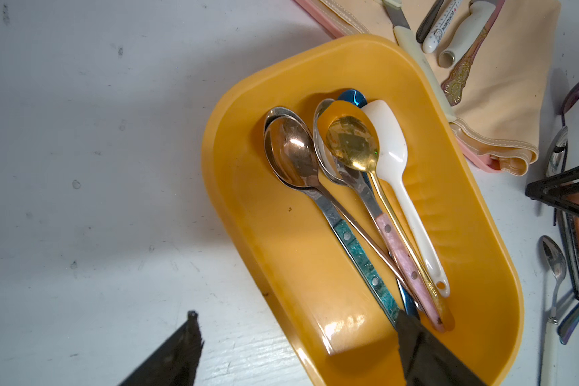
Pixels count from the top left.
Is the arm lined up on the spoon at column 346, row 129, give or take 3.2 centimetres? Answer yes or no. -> no
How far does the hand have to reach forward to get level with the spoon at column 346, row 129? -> around 10.4 centimetres
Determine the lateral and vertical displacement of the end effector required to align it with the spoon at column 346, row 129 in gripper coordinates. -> right: 3.5 centimetres and up: 5.5 centimetres
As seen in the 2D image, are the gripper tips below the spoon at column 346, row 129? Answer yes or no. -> yes
